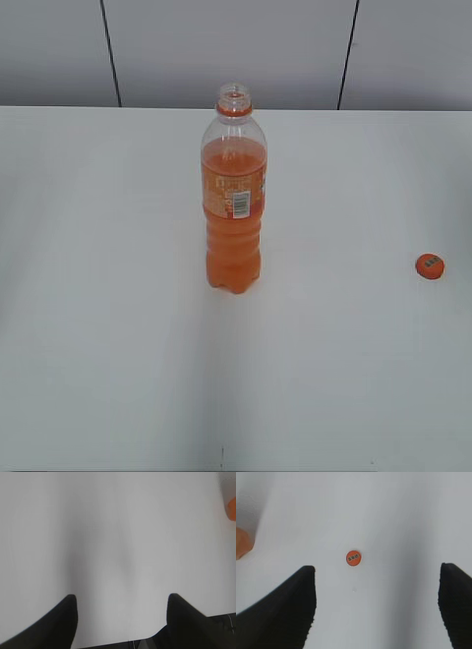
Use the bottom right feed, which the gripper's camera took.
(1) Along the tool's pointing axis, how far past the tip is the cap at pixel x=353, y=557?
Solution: About 303 mm.
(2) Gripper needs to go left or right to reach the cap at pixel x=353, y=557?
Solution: The answer is left.
